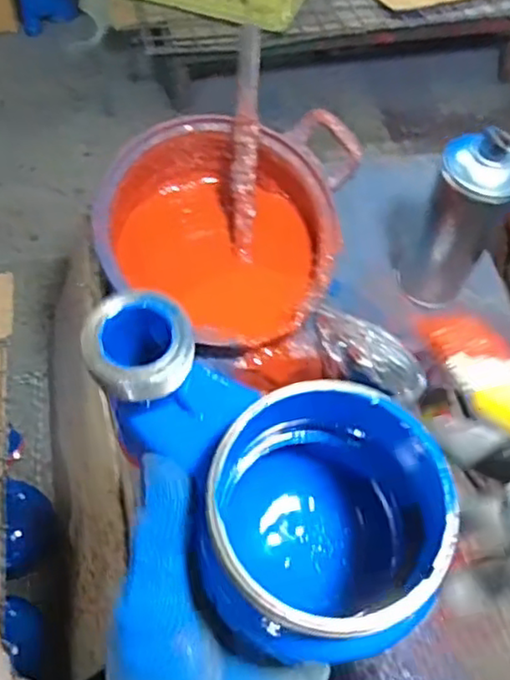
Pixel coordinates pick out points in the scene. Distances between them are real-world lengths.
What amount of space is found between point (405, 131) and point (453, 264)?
66.7cm

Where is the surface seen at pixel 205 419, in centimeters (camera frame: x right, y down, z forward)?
(-1.9, 3.1, 25.6)

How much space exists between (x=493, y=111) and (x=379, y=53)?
258 millimetres

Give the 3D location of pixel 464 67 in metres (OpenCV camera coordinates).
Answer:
(0.414, -0.539, 1.279)

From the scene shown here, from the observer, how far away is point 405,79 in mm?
1257

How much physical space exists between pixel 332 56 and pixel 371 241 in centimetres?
79.3

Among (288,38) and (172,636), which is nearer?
(172,636)

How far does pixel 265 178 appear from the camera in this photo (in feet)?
2.024

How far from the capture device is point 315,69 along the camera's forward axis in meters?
1.254

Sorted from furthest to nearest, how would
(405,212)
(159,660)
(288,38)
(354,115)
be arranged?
(354,115) > (288,38) > (405,212) > (159,660)

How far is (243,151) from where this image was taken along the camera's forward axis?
56.5cm

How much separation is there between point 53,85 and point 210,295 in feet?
2.721

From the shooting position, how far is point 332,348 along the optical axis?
575 millimetres

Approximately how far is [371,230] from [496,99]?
30.04 inches

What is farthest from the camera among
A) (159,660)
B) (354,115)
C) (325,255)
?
(354,115)

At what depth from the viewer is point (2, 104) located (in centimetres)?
116.1

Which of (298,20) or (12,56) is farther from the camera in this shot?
(12,56)

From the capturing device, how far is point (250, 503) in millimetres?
290

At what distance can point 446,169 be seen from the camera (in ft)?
1.673

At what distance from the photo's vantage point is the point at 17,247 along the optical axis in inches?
39.79

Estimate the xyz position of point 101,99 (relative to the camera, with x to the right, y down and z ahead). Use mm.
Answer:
(-284, -445, 1192)

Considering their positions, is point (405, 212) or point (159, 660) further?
point (405, 212)

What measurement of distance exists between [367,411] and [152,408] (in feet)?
0.276
